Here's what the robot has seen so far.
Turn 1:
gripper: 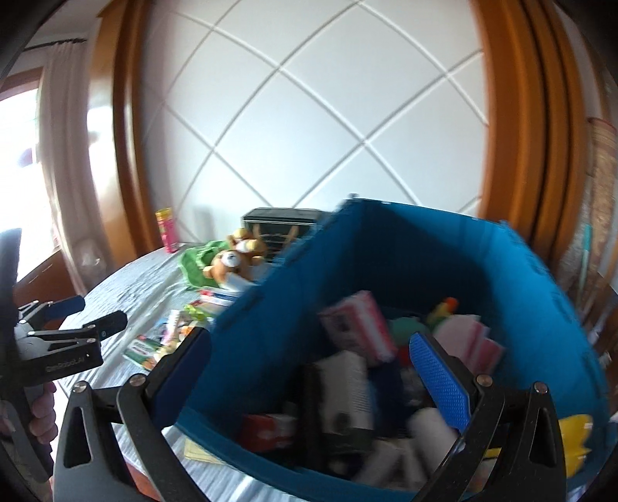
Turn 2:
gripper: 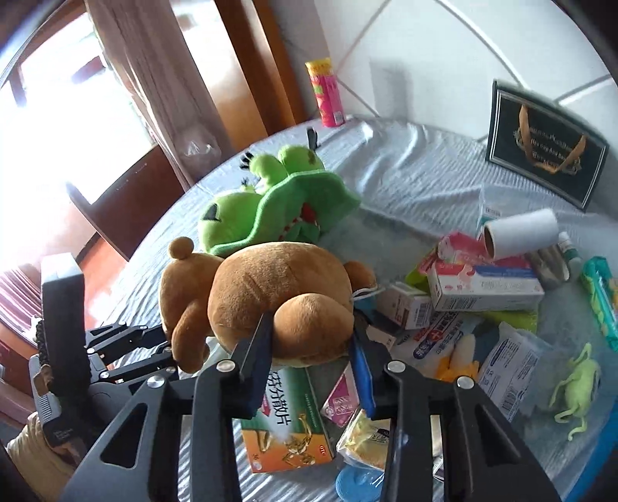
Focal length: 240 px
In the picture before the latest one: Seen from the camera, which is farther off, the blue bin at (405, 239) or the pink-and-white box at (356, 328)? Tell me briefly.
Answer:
The blue bin, I'd say.
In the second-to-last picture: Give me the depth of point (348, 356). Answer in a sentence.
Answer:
Its depth is about 11.6 inches.
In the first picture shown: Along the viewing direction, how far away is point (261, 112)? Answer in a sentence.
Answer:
It's 29.0 inches away.
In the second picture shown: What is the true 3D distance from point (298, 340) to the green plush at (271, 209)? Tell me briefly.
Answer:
Estimated: 5.6 inches.
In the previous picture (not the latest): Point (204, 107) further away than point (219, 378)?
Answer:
yes
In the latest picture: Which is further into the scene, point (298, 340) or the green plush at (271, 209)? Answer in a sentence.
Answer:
It's the green plush at (271, 209).
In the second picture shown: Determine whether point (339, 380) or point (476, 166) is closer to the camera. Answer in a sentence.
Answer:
That's point (339, 380).
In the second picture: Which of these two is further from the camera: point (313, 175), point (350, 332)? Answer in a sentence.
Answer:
Point (313, 175) is further.
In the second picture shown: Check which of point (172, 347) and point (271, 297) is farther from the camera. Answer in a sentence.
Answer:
Point (172, 347) sits farther back.
